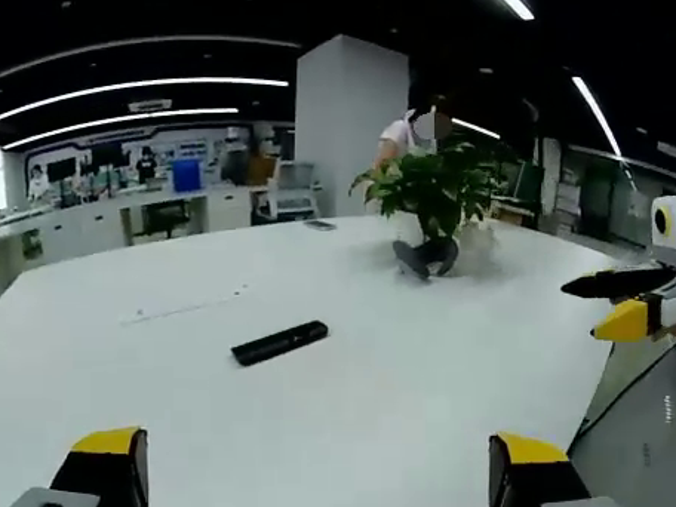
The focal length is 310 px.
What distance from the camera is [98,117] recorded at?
363.0 centimetres

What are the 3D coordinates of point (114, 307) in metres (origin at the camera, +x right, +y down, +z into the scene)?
(-0.448, 0.101, 0.509)

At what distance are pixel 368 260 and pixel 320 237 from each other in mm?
257

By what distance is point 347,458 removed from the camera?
9.95 inches

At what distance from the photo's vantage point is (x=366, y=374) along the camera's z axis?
382mm

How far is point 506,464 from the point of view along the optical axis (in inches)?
2.75

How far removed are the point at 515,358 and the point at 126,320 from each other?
0.66 metres

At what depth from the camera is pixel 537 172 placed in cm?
157.8

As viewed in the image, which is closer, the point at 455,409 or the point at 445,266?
the point at 455,409

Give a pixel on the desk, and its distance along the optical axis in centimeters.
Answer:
(322, 461), 24.8 centimeters

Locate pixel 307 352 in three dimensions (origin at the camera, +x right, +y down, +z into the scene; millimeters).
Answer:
(-42, 138, 424)

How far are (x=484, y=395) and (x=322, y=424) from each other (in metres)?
0.20

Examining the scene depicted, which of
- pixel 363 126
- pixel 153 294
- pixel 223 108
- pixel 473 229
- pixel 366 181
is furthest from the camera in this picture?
pixel 223 108

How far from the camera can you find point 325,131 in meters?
3.02

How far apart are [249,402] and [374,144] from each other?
3.01 m

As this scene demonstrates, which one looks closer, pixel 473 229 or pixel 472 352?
pixel 472 352

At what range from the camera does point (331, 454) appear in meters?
0.26

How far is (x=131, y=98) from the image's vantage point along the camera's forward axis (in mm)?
3841
